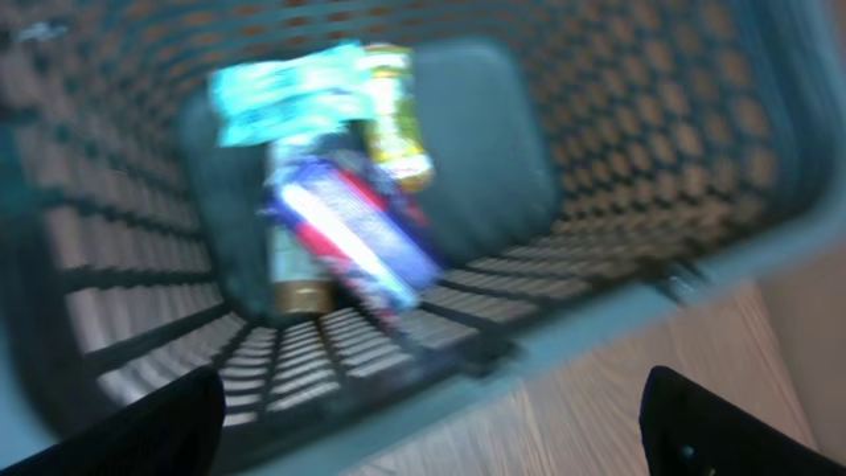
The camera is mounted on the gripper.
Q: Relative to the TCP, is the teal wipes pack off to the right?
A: no
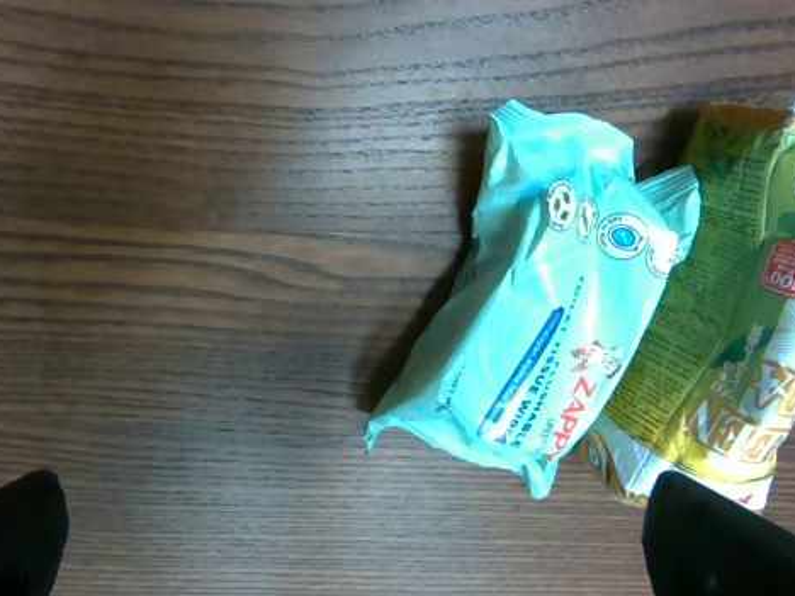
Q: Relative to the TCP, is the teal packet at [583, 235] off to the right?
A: yes
